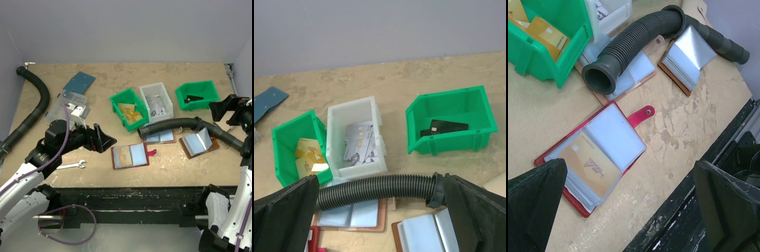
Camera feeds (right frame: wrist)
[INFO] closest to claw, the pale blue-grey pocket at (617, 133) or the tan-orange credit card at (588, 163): tan-orange credit card
